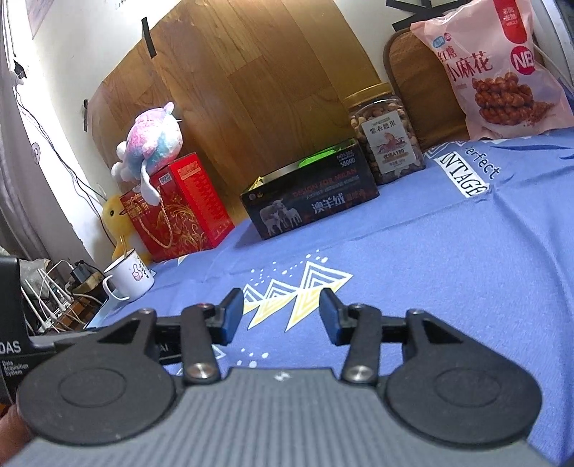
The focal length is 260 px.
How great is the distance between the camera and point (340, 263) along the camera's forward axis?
0.851 feet

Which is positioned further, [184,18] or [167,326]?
[184,18]

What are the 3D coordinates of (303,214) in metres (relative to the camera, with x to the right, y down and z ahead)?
(0.037, -0.023, 0.402)

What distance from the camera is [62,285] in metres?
0.684

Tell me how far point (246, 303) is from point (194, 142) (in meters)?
0.442

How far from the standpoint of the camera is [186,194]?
0.502 m

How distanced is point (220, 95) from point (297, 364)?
523 millimetres

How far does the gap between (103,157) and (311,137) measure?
2.068ft

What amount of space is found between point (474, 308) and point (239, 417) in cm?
16.3

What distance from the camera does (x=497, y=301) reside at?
0.124m

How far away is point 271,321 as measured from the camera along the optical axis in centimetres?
23.5

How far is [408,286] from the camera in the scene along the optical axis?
0.607 ft

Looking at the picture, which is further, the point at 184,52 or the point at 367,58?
the point at 184,52

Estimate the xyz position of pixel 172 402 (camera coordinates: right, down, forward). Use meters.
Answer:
(-0.022, 0.035, 0.043)

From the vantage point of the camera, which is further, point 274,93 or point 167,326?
point 274,93

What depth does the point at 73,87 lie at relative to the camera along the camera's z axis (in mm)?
586

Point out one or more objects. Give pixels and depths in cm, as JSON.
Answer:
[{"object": "red box", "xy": [180, 216], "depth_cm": 52.4}, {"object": "black box", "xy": [309, 205], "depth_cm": 39.5}]

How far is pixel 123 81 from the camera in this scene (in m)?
0.536
